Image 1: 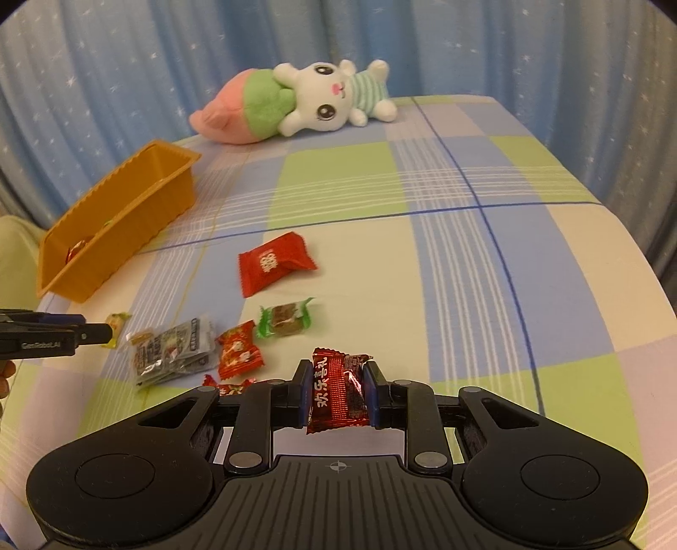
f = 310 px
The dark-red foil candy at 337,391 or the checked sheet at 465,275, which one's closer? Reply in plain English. In this photo, of the checked sheet at 465,275 and the dark-red foil candy at 337,391, the one closer to the camera is the dark-red foil candy.
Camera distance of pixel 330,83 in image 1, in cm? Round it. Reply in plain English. Pixel 330,83 in image 1 appears at a camera distance of 40 cm.
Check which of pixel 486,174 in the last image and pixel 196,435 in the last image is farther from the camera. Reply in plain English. Of pixel 486,174 in the last image and pixel 196,435 in the last image, the one farther from the camera is pixel 486,174 in the last image.
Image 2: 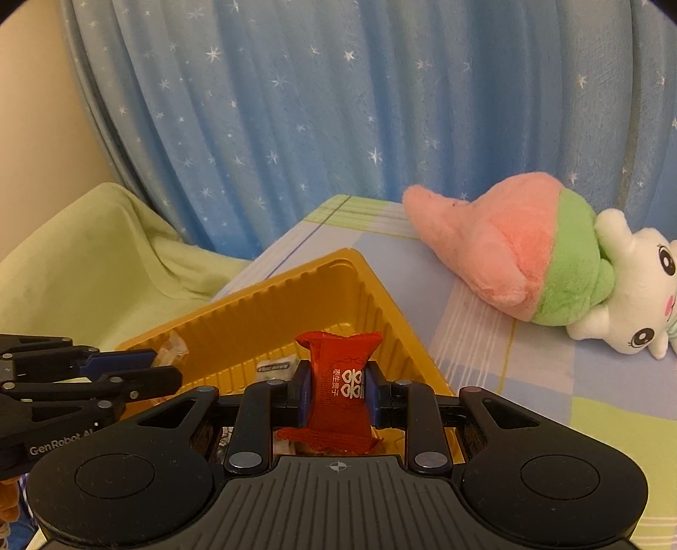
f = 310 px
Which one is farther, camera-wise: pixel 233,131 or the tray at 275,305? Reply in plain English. Out of pixel 233,131 and the tray at 275,305, the one further from the camera is pixel 233,131.
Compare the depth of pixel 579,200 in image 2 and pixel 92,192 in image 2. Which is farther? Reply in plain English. Comparing pixel 92,192 in image 2 and pixel 579,200 in image 2, the more distant object is pixel 92,192 in image 2.
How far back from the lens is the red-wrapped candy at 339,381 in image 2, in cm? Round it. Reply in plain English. The depth of the red-wrapped candy at 339,381 in image 2 is 13 cm.
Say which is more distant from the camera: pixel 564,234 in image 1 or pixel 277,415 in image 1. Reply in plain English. Comparing pixel 564,234 in image 1 with pixel 277,415 in image 1, the object at greater depth is pixel 564,234 in image 1.
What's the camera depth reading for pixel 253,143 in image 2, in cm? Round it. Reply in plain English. Looking through the camera, pixel 253,143 in image 2 is about 61 cm away.
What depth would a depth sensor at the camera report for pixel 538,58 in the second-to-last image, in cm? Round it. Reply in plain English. The distance between the camera and pixel 538,58 in the second-to-last image comes out to 48 cm.
